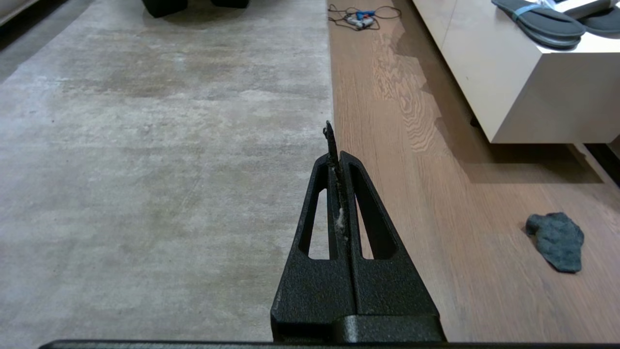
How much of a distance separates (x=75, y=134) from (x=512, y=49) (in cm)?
144.6

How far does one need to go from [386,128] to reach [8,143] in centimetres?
135.5

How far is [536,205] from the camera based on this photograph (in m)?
0.932

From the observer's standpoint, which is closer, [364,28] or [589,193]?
[589,193]

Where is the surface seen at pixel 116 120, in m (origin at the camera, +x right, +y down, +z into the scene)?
(-0.734, -0.225, 1.180)

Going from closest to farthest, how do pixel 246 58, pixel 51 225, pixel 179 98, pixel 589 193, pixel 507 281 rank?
pixel 507 281 < pixel 51 225 < pixel 589 193 < pixel 179 98 < pixel 246 58

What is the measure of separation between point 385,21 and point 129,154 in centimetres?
147.7

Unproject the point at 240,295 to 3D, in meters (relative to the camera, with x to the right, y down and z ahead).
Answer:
(-0.171, 0.282, 0.763)

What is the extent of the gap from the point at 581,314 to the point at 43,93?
6.421 feet

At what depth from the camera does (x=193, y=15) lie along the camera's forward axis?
1.772 m

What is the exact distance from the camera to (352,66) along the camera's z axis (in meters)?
1.446

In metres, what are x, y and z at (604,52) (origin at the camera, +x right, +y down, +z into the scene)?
(0.705, -0.306, 0.744)

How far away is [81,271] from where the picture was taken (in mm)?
804

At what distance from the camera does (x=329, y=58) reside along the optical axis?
4.870ft

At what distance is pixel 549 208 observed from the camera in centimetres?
92.7

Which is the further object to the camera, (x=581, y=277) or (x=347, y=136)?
(x=347, y=136)

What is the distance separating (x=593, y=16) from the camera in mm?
801

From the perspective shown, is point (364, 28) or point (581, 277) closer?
point (581, 277)

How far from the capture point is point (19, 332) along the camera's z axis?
2.351ft

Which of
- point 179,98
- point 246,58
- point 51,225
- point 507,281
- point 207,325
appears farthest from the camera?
point 246,58

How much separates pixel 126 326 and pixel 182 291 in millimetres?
139

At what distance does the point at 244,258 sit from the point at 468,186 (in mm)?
715

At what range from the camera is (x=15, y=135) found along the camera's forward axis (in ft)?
3.686
